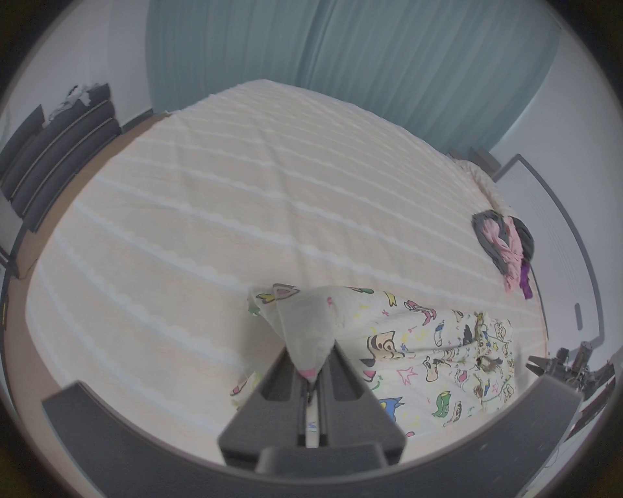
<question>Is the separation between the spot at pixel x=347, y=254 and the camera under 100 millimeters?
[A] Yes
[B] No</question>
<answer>[B] No</answer>
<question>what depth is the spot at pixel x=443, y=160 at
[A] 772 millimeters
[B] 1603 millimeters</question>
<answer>[A] 772 millimeters</answer>
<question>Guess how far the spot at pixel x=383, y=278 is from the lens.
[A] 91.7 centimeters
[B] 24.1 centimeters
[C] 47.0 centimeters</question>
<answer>[B] 24.1 centimeters</answer>
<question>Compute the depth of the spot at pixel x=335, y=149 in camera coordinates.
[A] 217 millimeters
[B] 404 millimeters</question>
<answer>[B] 404 millimeters</answer>
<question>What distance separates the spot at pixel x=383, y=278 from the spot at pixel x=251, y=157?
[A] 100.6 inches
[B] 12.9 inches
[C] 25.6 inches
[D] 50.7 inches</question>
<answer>[B] 12.9 inches</answer>
